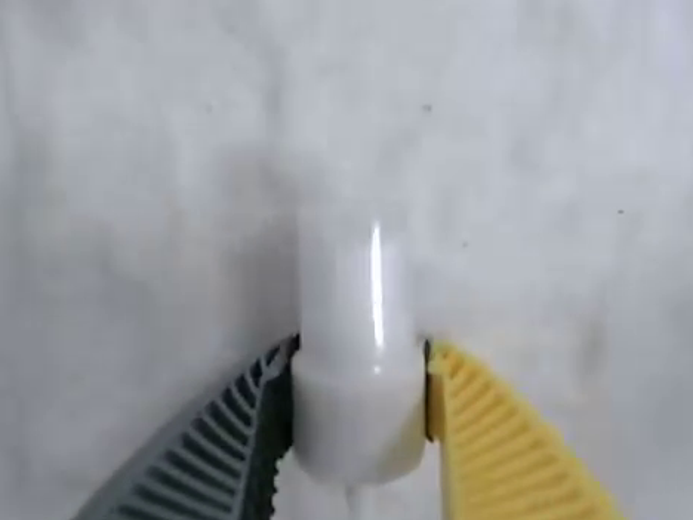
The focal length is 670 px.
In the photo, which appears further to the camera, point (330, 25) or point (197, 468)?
point (330, 25)

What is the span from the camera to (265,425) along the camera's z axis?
109 mm

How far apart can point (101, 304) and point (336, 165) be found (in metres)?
0.051

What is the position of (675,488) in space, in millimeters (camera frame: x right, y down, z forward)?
(80, 55, 159)

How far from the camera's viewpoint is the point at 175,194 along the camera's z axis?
4.97 inches

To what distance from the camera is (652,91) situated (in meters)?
0.138

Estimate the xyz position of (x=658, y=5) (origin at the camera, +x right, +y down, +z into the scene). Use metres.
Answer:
(0.064, -0.052, 0.135)

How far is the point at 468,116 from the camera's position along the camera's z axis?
0.132 meters

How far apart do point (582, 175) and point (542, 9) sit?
0.035 meters

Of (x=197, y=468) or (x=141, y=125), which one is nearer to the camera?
(x=197, y=468)

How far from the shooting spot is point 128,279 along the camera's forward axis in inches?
5.03

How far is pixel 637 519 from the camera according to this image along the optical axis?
0.159 m

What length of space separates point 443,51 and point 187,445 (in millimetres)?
85

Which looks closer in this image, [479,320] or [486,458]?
[486,458]

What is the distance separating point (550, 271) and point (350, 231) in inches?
2.10

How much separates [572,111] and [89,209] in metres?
0.096

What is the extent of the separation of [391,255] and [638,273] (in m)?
0.065

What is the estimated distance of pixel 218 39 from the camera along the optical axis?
0.402 ft

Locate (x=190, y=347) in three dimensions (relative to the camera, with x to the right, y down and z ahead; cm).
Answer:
(-3.0, 1.7, 13.2)

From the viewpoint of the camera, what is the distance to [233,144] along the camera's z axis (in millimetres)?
126

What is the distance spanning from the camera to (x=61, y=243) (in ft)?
0.408
